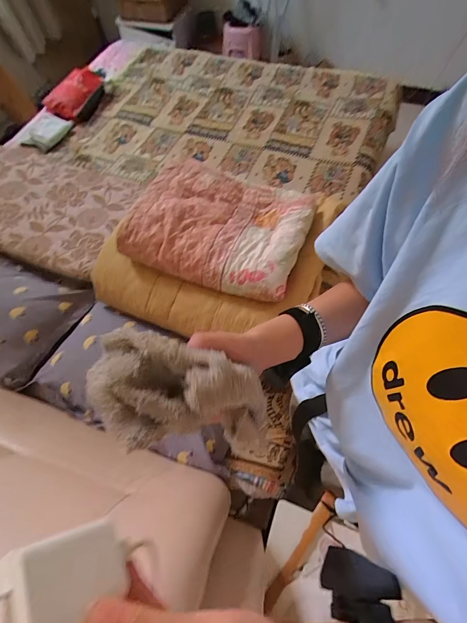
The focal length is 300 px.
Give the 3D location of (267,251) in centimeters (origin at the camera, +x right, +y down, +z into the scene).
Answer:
(9.5, -16.4, 83.7)

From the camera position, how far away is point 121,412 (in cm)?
25.2

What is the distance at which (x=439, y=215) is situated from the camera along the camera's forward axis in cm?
21.9

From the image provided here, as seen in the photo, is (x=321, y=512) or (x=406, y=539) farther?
(x=321, y=512)

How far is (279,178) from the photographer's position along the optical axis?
4.644 feet

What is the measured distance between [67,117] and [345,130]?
1.501 meters

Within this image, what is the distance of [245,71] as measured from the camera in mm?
2027

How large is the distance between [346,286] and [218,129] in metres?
1.617

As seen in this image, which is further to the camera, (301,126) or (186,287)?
(301,126)

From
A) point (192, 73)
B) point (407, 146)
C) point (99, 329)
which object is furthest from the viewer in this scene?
point (192, 73)

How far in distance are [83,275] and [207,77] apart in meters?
1.676

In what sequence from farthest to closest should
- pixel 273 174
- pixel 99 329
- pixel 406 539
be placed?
pixel 273 174 > pixel 99 329 > pixel 406 539

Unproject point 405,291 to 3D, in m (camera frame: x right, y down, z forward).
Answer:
(0.146, -0.017, 0.257)

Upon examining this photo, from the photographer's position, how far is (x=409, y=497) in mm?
295

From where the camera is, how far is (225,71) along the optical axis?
2030 mm

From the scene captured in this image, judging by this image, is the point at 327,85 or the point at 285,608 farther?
the point at 327,85

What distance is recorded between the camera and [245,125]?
5.399 feet

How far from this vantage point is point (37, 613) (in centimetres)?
14.1

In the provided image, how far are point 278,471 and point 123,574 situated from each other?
2.475 feet

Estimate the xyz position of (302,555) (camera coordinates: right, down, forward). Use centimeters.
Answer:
(17.3, 61.4, 76.3)

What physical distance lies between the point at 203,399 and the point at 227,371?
0.027 m

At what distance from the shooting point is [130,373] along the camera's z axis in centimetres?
25.5

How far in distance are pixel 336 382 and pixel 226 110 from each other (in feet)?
6.115
